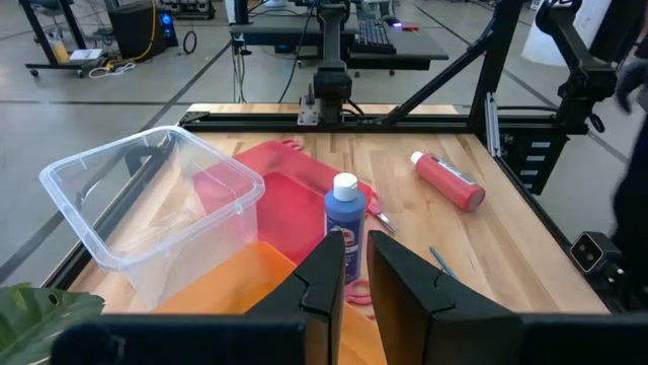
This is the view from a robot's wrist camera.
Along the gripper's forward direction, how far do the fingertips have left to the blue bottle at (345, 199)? approx. 25.1 centimetres
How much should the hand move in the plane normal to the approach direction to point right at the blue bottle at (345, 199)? right: 1.0 centimetres, down: 8.7 centimetres
